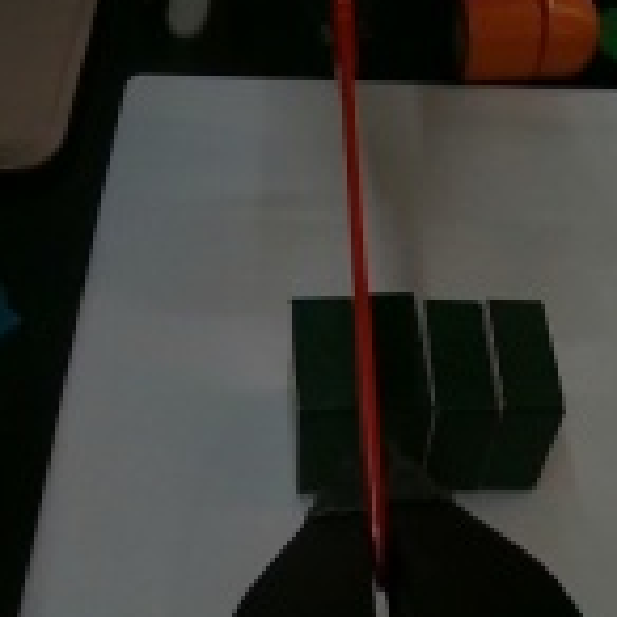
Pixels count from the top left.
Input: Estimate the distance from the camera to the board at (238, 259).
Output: 12.0 in.
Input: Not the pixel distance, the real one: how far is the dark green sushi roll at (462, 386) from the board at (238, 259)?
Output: 5.2 in.
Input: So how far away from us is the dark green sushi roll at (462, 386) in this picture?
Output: 8.2 in.
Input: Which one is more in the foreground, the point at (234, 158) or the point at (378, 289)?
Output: The point at (378, 289).
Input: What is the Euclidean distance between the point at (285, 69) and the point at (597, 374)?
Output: 8.9 in.
